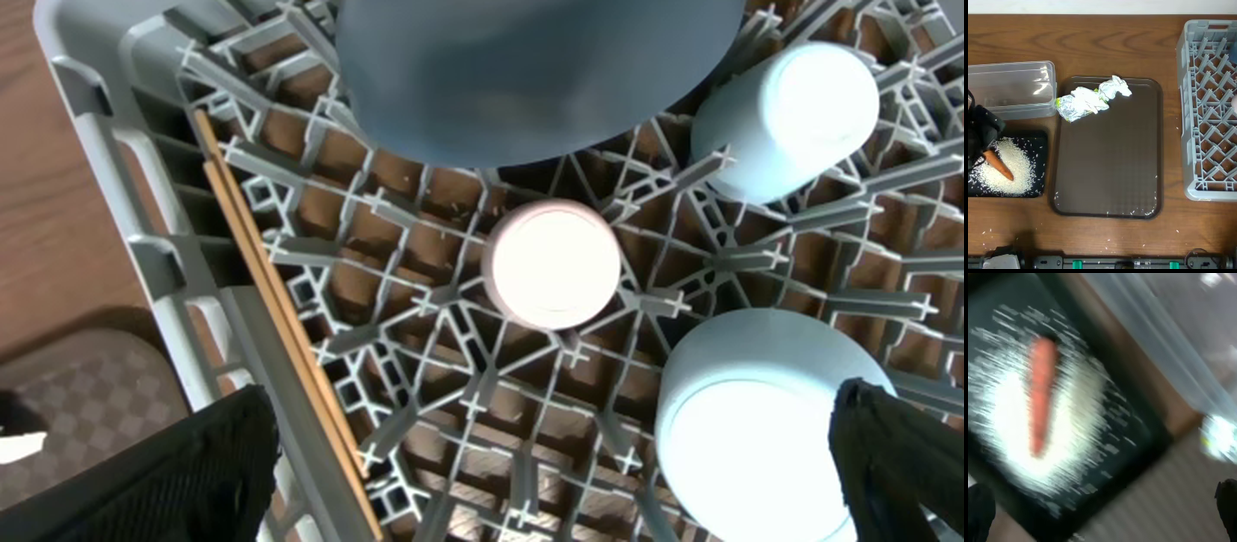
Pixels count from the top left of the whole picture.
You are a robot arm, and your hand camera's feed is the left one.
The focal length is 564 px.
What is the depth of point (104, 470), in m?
0.066
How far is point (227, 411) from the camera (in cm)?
8.3
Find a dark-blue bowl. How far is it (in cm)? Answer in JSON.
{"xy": [532, 38], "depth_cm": 21.1}
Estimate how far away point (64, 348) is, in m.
0.343
